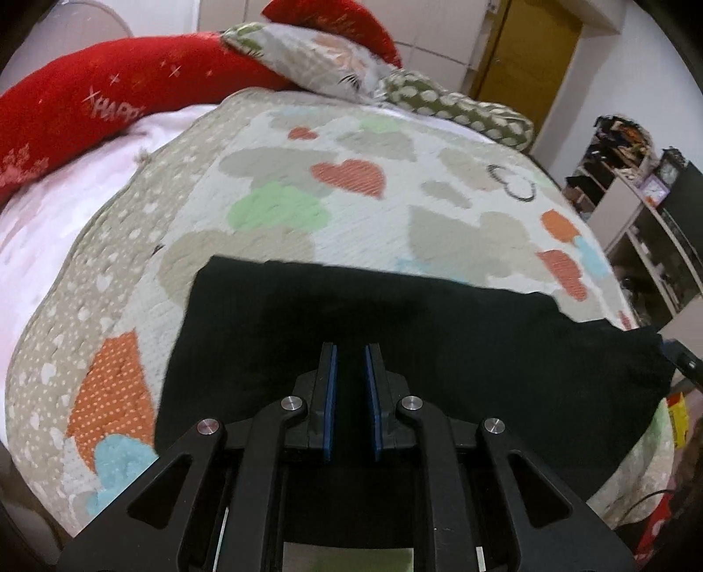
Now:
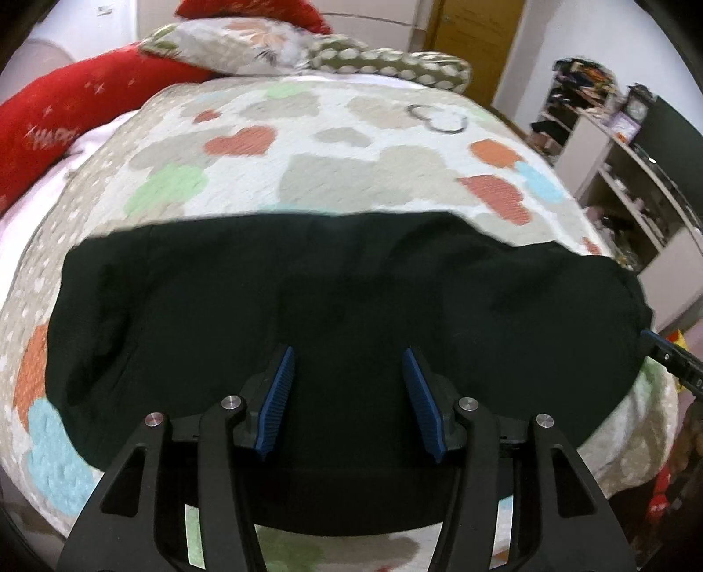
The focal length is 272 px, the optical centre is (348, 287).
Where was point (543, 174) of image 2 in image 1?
[594, 249]
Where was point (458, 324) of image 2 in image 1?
[557, 389]
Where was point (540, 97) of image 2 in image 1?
[578, 151]
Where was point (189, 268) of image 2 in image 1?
[370, 326]
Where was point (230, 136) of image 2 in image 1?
[336, 165]
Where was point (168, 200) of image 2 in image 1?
[288, 225]
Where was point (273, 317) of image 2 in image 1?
[455, 382]
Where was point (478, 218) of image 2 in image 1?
[555, 294]
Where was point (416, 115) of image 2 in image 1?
[496, 177]
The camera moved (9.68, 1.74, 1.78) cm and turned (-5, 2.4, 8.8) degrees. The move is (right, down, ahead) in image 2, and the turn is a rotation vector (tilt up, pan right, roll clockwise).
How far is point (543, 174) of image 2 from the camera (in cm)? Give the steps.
Same point in image 1: (594, 249)
Lens distortion: too large to triangulate
Estimated depth ~ 32.7 cm
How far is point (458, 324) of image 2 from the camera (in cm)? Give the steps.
Same point in image 1: (557, 389)
Lens distortion: too large to triangulate
Estimated depth ~ 13.9 cm
